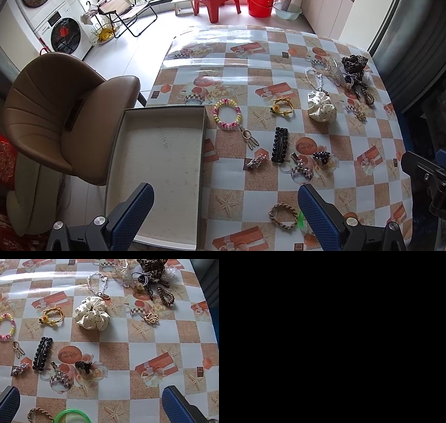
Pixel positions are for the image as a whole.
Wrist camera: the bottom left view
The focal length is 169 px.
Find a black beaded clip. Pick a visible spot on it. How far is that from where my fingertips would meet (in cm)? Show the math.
Where the fingertips would meet: pixel (91, 386), depth ≈ 12.9 cm
Black beaded clip: pixel (42, 354), depth ≈ 36.3 cm
Forward = object depth − fingertip depth = 36.3 − 12.9 = 23.4 cm
Right of the fingertips ≈ -10.7 cm
Down from the fingertips ≈ -0.4 cm
Distance = √(forward² + right² + down²) = √(23.4² + (-10.7)² + (-0.4)²) = 25.7 cm
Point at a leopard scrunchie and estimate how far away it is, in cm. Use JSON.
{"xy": [153, 261], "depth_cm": 41.8}
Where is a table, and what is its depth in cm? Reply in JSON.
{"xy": [149, 350], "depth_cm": 36.8}
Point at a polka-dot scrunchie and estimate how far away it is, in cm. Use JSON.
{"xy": [92, 314], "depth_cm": 34.5}
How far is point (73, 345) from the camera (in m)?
0.379
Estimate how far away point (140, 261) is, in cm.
44.0
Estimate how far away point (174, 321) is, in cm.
39.3
